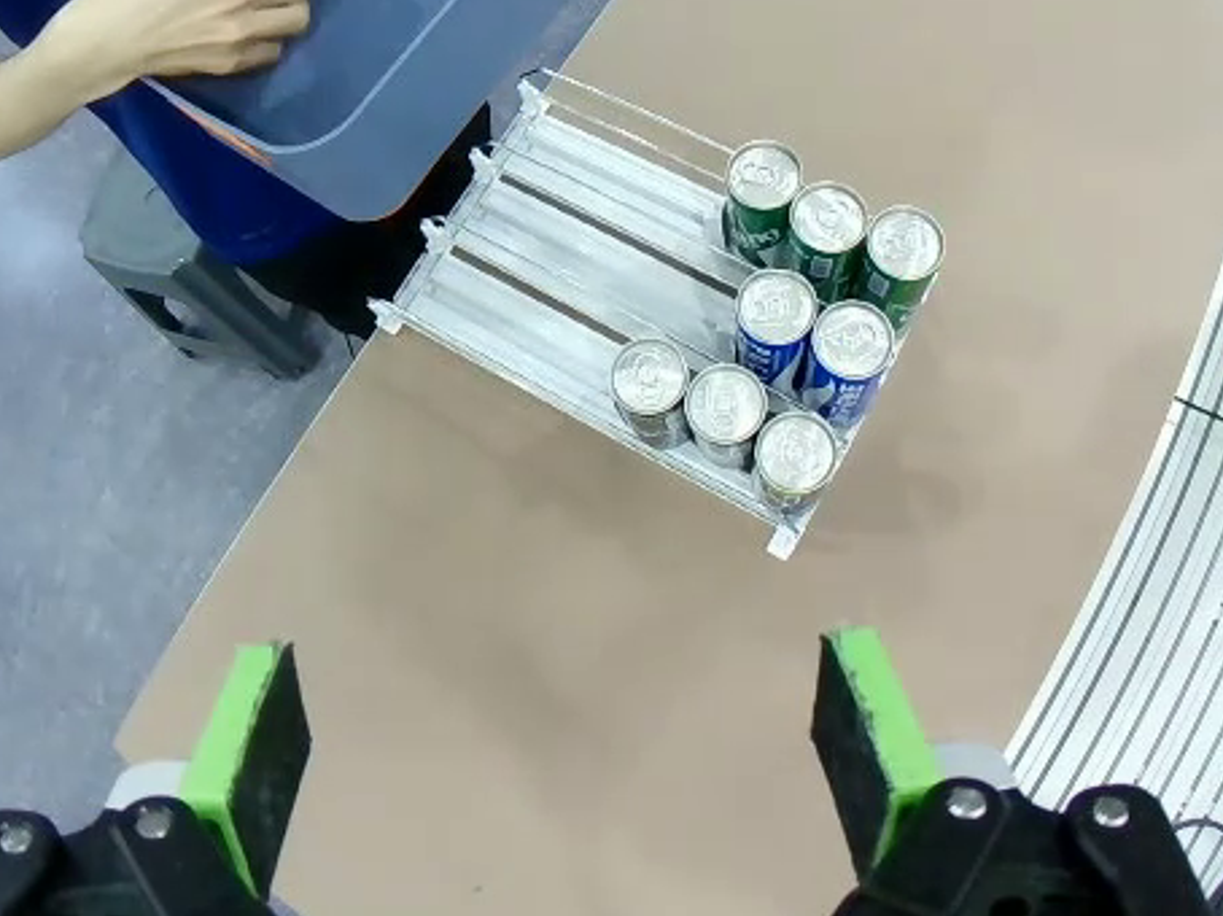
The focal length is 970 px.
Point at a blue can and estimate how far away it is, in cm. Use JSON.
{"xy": [777, 303], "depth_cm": 60.0}
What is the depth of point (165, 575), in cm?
167.5
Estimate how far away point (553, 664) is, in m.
0.69
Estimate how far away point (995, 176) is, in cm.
74.6
